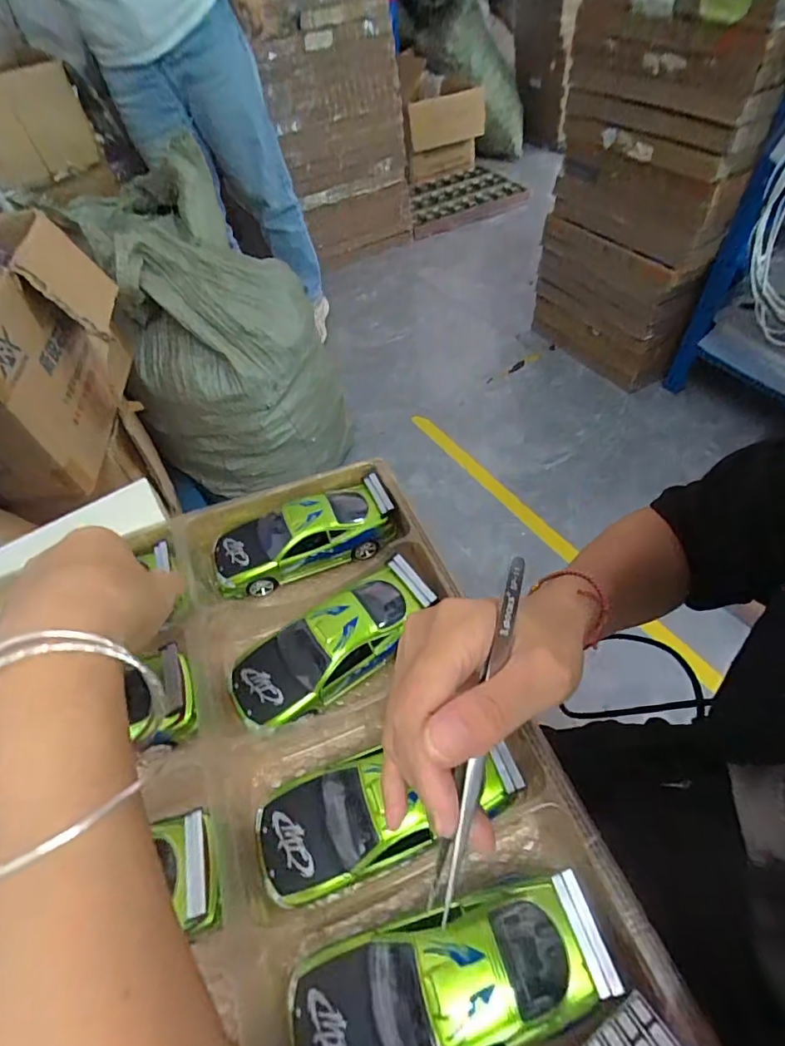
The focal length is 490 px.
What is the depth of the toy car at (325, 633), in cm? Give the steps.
Edges: (238, 712), (431, 587)
Actual size ≈ 13.8 cm
Size in the image = √((431 - 238)² + (712 - 587)²) = 230 px
Distance = focal length × actual size / size in the image = 490 × 13.8 / 230 = 29.4 cm
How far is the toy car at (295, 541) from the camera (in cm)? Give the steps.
Edges: (214, 574), (397, 504)
Actual size ≈ 14.0 cm
Size in the image = √((397 - 214)² + (574 - 504)²) = 196 px
Distance = focal length × actual size / size in the image = 490 × 14.0 / 196 = 35.0 cm
